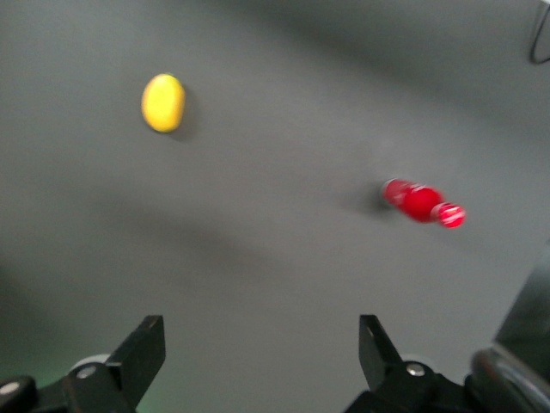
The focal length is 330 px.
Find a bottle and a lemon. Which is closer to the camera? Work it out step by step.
Bottle: at (421, 202), depth ≈ 42.0 cm
Lemon: at (161, 103), depth ≈ 47.9 cm
Depths: 42.0 < 47.9
Closer: bottle
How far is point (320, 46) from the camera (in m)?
0.51
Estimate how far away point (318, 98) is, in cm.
52.7
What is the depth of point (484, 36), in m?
0.52
